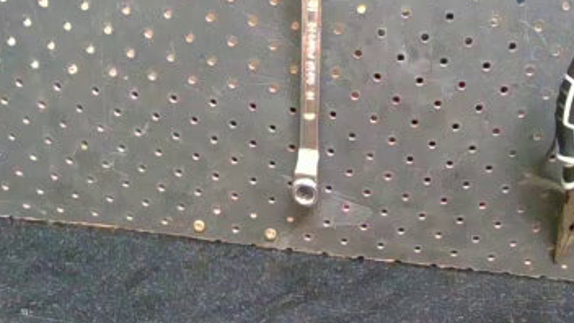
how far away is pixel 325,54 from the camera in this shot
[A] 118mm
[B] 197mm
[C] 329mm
[C] 329mm
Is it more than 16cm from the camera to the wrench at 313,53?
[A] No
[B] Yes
[B] Yes
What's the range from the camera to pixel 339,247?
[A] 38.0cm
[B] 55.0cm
[A] 38.0cm
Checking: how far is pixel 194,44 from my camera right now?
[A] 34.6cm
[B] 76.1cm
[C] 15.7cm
[A] 34.6cm
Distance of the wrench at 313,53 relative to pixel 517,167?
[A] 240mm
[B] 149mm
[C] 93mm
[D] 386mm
[B] 149mm
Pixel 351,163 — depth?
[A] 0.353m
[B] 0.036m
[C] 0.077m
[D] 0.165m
[A] 0.353m
